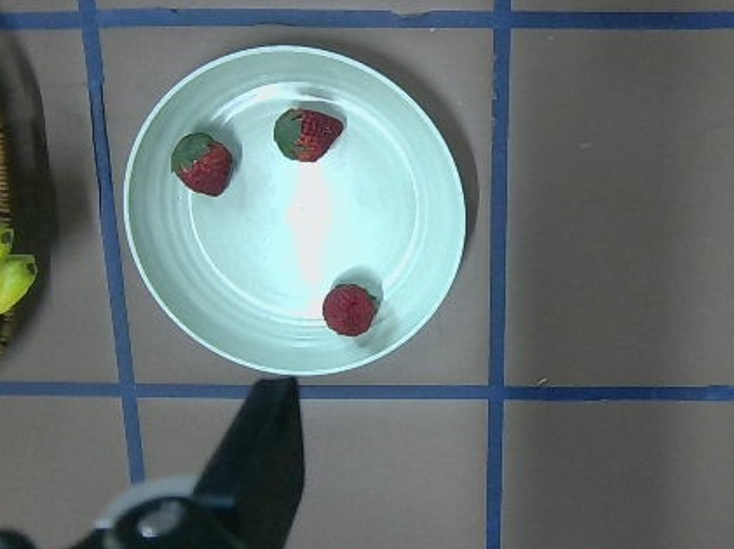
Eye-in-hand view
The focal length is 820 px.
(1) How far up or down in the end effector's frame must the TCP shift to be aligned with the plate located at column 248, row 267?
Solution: 7.5 cm down
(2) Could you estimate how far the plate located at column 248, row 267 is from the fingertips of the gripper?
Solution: 37.2 cm
